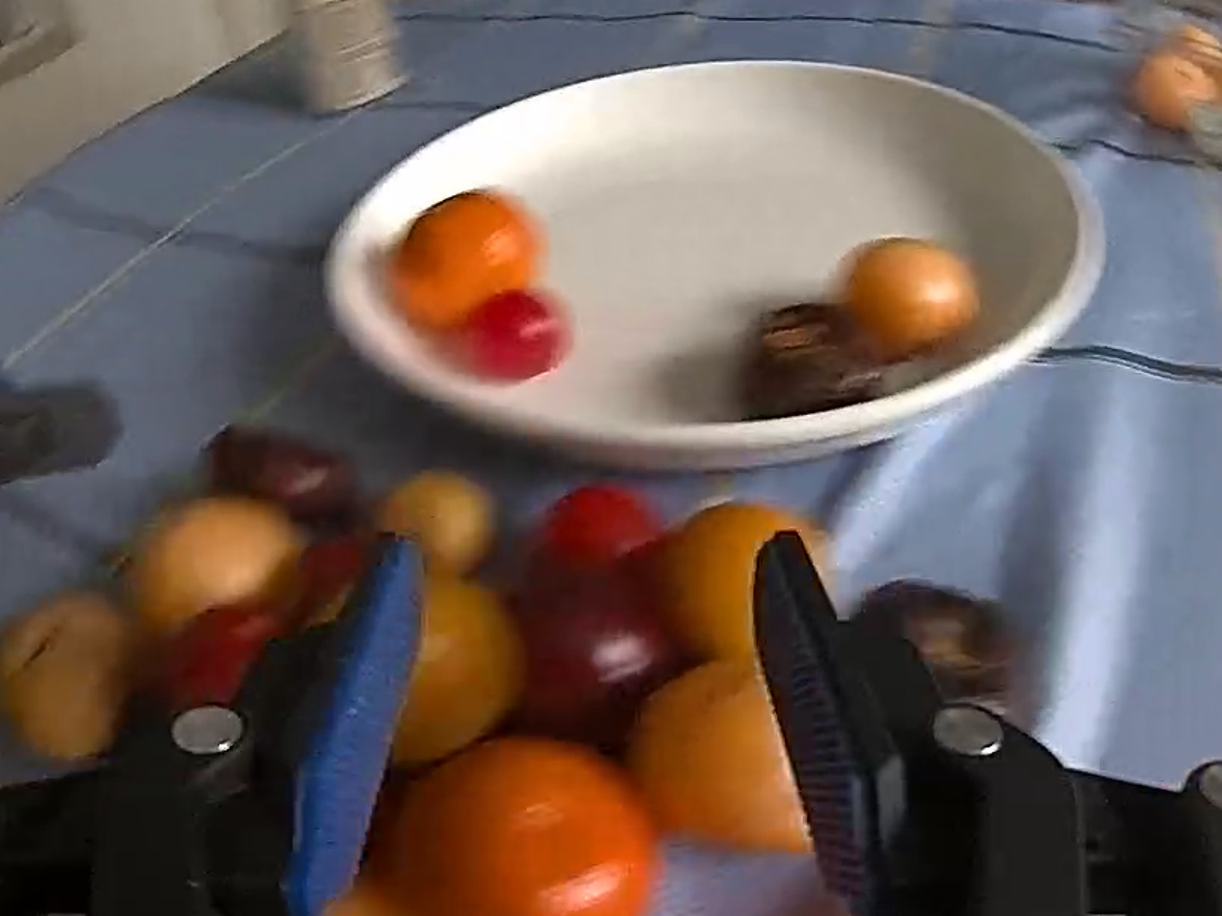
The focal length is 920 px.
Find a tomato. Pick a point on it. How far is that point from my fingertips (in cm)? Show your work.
Where the fingertips would meet: pixel (591, 582), depth ≈ 12.9 cm
Tomato: pixel (511, 340), depth ≈ 26.5 cm
Forward = object depth − fingertip depth = 26.5 − 12.9 = 13.6 cm
Right of the fingertips ≈ -2.2 cm
Down from the fingertips ≈ -3.3 cm
Distance = √(forward² + right² + down²) = √(13.6² + (-2.2)² + (-3.3)²) = 14.2 cm
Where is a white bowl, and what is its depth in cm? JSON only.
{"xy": [693, 200], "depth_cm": 36.2}
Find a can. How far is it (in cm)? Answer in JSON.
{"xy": [345, 38], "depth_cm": 50.8}
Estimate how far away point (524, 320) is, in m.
0.266
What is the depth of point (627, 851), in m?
0.134
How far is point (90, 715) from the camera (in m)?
0.175
